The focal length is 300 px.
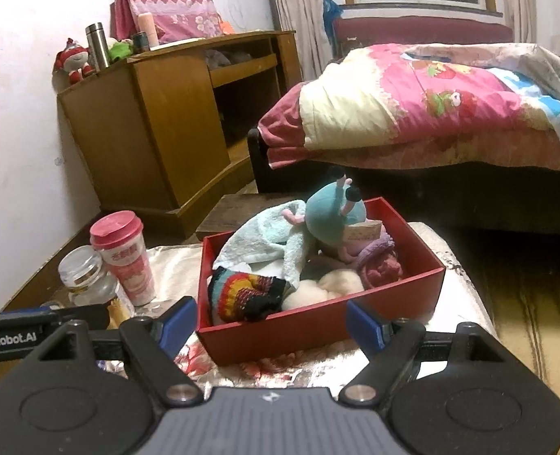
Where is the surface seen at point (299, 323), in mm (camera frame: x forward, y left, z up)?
(307, -21, -100)

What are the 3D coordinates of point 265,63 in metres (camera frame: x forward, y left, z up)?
(1.319, 0.066, 0.794)

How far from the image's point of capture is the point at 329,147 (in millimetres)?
574

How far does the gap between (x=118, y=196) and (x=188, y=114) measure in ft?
1.374

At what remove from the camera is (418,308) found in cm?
33.4

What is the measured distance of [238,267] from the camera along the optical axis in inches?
14.69

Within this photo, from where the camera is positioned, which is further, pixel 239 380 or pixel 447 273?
pixel 447 273

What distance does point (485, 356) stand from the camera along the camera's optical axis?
71mm

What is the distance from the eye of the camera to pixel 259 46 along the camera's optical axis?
1357 millimetres

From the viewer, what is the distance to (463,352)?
0.235 ft

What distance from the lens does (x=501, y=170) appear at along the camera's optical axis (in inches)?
19.07

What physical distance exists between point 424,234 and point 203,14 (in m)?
1.644

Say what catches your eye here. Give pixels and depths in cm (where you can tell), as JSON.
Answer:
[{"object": "red box", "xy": [321, 324], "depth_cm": 31.4}, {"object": "pink-lidded cup", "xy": [124, 259], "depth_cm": 38.3}, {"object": "glass jar", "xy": [87, 280]}, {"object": "pale green towel", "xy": [264, 239], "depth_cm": 39.3}, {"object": "teal plush toy", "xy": [329, 214], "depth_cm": 34.4}, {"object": "rainbow striped sock", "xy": [244, 296], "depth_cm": 30.0}]

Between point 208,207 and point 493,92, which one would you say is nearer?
point 493,92

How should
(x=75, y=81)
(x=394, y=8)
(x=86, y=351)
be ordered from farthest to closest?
(x=394, y=8)
(x=75, y=81)
(x=86, y=351)

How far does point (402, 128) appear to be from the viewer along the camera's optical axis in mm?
499

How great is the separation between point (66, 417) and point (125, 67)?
2.920ft

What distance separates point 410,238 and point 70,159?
3.822 ft
